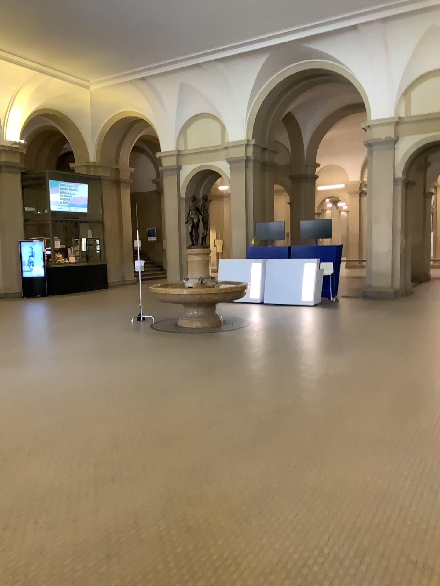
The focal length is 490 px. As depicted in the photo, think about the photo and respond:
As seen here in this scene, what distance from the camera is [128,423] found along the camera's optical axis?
428cm

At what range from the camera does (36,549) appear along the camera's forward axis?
8.35ft

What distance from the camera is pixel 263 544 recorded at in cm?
255

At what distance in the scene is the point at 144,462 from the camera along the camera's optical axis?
3.54 m

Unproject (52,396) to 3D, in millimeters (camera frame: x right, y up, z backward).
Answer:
(-1701, -1121, -4977)

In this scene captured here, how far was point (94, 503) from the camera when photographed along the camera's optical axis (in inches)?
118

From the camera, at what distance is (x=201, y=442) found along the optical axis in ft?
12.7

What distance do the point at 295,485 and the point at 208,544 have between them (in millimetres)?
829

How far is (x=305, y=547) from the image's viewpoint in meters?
2.53

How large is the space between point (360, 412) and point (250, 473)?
1513mm

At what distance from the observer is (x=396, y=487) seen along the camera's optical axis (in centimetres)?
310

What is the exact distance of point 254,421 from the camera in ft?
14.0

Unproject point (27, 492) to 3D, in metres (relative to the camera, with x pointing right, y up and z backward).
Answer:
(-1.24, -1.33, -3.14)

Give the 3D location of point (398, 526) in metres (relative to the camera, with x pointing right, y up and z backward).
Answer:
(0.99, -1.33, -2.69)
